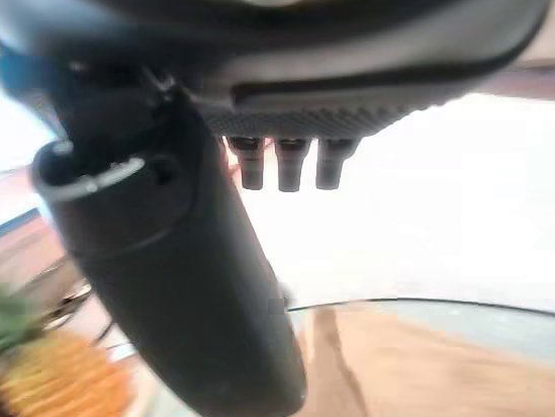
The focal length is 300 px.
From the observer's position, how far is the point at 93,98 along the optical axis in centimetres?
5.2

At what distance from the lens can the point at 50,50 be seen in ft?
0.154

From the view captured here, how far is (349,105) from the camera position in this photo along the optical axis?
0.066 m

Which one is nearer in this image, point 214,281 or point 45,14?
point 45,14

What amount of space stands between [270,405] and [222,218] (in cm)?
7.0

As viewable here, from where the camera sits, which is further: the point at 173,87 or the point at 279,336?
the point at 279,336

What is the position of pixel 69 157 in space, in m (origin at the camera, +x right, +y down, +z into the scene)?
(-0.039, -0.010, 0.056)

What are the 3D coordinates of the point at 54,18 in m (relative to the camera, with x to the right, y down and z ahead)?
(-0.032, -0.027, 0.043)

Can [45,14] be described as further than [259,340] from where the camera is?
No

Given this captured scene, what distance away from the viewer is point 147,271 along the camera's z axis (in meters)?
0.061

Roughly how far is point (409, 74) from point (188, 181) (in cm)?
4.5

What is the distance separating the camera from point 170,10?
0.044m

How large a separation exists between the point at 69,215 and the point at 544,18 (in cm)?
8.3

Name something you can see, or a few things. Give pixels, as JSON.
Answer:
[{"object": "cloth", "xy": [430, 383]}, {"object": "pineapple", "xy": [56, 383]}]

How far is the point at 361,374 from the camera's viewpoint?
22.7 cm

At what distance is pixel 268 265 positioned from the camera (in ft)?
0.272

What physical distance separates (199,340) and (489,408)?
17.6cm

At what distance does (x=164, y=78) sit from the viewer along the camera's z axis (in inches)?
2.09
